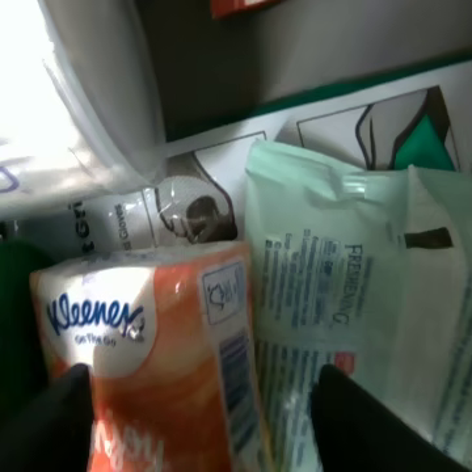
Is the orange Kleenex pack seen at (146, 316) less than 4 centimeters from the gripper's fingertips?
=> Yes.
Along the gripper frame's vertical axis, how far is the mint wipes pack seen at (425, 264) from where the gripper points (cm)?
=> Up 2.4 centimeters.
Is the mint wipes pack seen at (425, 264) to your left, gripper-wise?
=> No.
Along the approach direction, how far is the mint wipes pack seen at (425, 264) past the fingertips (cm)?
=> Around 1.3 centimeters.
